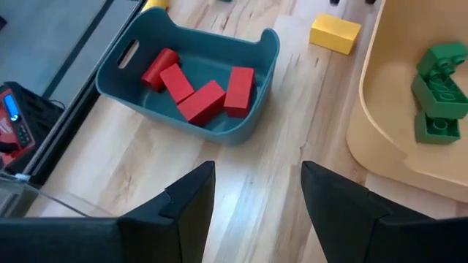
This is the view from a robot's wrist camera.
A vertical line sweeps across the photo from right to left. Which does it reach last, the small green block located at column 442, row 99 or the yellow block located at column 333, row 31?
Answer: The yellow block.
Dragging the mouse pointer from the small green block located at column 442, row 99 to the yellow block located at column 333, row 31 in this image, which way would it move, right or left?
Answer: Left.
